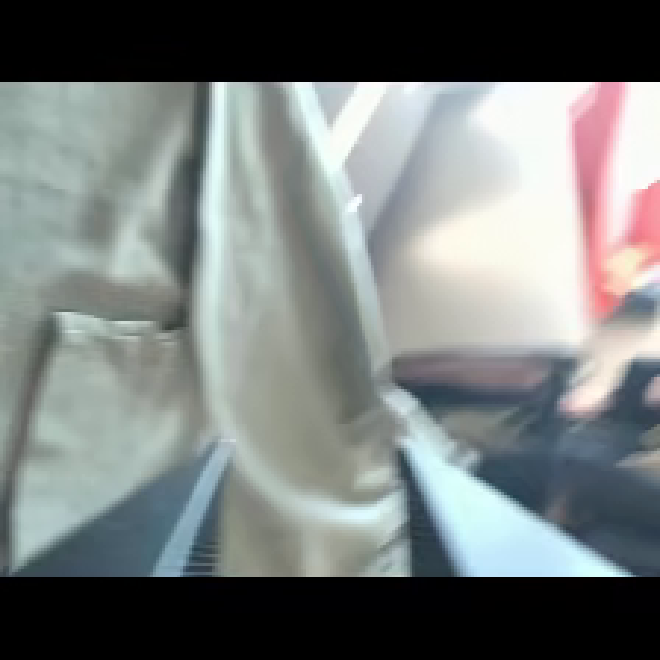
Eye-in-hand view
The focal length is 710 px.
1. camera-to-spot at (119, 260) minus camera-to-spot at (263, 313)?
Estimated -9.7 cm.
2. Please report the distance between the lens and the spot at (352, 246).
That's 49.0 cm.
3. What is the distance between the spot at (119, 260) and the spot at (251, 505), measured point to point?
17.7 cm or so.
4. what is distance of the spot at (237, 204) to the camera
Roughly 41.4 cm from the viewpoint.
